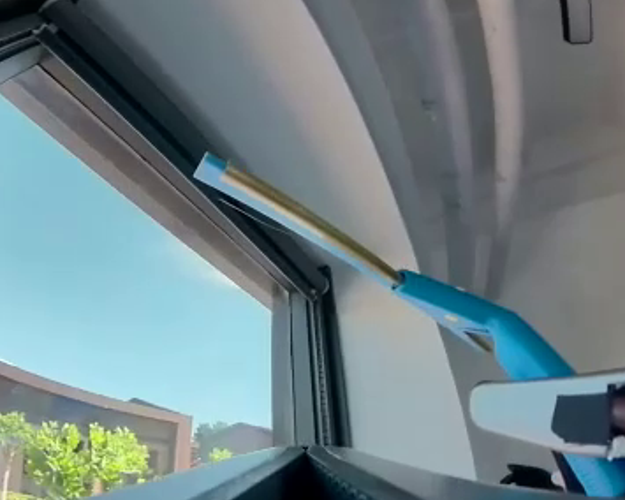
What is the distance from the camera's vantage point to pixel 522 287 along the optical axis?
1.245 meters

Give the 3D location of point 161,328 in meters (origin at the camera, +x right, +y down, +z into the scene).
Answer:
(-0.312, 0.148, 0.482)

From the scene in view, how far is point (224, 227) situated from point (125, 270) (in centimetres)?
22.4

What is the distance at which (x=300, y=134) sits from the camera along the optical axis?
516mm

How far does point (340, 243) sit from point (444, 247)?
109.9 centimetres

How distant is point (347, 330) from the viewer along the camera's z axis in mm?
646

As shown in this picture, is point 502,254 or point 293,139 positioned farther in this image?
point 502,254

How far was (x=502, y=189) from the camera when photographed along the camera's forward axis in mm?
874

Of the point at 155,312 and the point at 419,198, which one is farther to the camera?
the point at 419,198

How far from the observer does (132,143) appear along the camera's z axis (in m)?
0.415

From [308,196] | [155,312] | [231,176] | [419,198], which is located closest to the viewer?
[231,176]

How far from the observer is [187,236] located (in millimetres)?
578

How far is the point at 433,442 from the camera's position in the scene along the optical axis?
1.306ft

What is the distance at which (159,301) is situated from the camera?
496 mm

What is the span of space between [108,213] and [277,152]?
351mm

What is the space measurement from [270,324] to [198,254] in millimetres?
270

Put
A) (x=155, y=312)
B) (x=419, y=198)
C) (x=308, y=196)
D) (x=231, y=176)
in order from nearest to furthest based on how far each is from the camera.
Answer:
1. (x=231, y=176)
2. (x=155, y=312)
3. (x=308, y=196)
4. (x=419, y=198)

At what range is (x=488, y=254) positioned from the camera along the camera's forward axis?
1.122 meters

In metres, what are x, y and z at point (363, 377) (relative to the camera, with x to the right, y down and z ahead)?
(0.120, 0.285, 0.549)

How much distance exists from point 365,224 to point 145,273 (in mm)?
522

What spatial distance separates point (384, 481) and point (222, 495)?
49mm

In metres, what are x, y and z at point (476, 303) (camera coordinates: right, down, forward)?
(0.092, 0.026, 0.135)
